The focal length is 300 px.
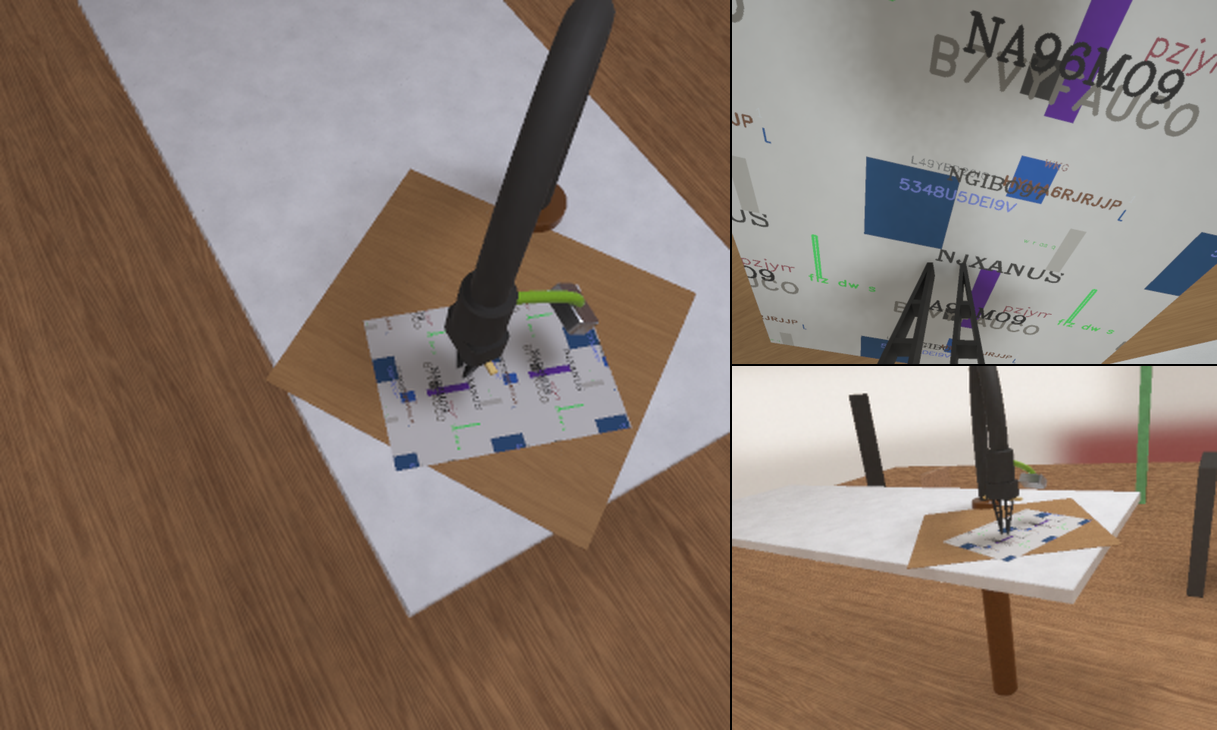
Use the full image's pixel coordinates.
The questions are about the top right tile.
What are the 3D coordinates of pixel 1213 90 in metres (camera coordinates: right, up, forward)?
(0.069, 0.027, 0.085)

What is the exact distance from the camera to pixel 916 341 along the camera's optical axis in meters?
0.105

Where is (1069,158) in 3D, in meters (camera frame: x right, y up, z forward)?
(0.033, 0.008, 0.101)

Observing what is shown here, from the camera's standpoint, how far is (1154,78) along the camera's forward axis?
84mm

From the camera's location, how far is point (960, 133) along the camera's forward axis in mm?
97

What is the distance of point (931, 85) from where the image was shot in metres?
0.088

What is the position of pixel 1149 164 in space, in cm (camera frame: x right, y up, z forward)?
(6.0, 0.6, 10.1)

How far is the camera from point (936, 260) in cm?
13.7

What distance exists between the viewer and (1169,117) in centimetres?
9.1

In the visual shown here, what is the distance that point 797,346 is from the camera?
19.4 cm

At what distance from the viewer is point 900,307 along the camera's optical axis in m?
0.161

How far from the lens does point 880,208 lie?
119 mm
